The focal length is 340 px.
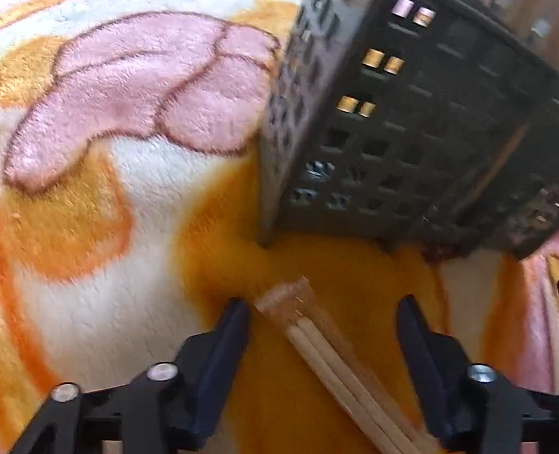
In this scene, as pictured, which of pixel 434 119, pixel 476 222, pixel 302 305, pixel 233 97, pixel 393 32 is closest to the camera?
pixel 393 32

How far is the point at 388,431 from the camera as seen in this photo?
0.10 m

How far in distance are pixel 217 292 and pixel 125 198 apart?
0.05 metres

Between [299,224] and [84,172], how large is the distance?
9.3 cm

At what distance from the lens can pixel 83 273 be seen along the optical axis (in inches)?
4.25

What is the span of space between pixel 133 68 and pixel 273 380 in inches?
6.72

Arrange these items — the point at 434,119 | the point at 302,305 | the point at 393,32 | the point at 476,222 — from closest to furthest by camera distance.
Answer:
1. the point at 393,32
2. the point at 434,119
3. the point at 302,305
4. the point at 476,222

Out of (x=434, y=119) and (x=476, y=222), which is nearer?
(x=434, y=119)

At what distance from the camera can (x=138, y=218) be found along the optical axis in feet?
0.41

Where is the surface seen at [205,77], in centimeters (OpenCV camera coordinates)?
(-4.3, -8.2, 17.7)

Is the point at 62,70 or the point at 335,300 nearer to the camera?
the point at 335,300

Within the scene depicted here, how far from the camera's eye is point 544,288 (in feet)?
0.57

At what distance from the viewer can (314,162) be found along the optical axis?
10.6 centimetres

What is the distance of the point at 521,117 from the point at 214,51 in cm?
17.6

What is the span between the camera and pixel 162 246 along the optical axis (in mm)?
123

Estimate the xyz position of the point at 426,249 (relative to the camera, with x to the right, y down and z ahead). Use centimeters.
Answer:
(7.2, 1.1, 15.8)

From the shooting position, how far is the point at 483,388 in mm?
64

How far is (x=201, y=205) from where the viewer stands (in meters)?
0.14

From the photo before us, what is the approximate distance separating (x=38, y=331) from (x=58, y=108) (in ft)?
0.35

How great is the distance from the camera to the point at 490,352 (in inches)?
5.43

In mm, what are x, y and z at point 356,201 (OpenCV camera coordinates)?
(28, -9, 125)

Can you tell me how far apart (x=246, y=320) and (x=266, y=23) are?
220mm

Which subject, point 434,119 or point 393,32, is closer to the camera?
point 393,32
